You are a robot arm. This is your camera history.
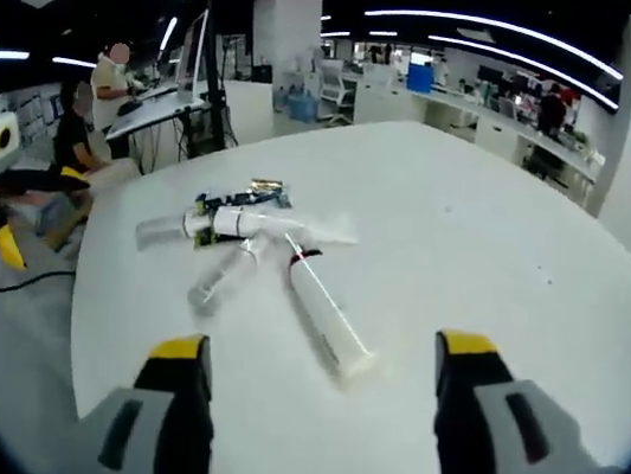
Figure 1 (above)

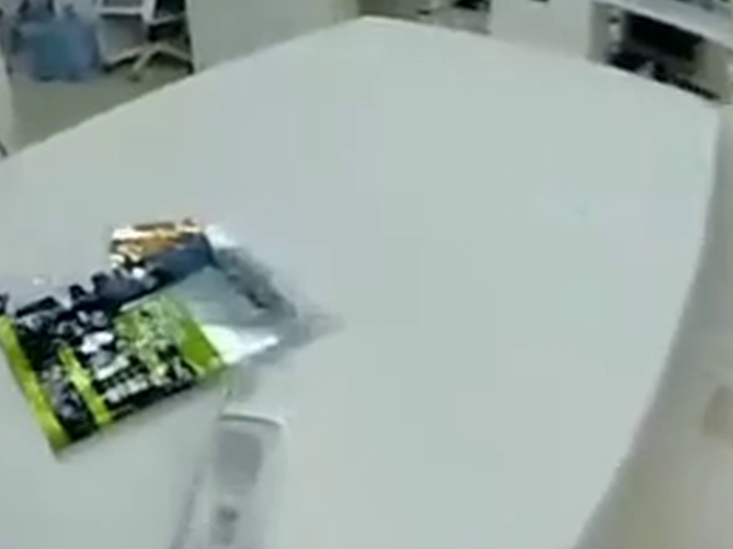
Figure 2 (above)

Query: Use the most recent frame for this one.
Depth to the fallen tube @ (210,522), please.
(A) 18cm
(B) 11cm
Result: A
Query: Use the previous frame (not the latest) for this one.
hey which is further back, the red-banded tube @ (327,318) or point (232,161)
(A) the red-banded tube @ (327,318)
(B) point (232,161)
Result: B
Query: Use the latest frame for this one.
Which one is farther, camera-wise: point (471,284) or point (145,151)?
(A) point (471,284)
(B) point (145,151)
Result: B
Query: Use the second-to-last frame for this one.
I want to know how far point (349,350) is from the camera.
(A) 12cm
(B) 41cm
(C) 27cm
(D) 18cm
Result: D
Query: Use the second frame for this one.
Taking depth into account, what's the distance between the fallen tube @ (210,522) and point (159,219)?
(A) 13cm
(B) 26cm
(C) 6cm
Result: B
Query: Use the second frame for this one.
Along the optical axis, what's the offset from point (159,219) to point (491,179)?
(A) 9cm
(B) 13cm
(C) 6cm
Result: A
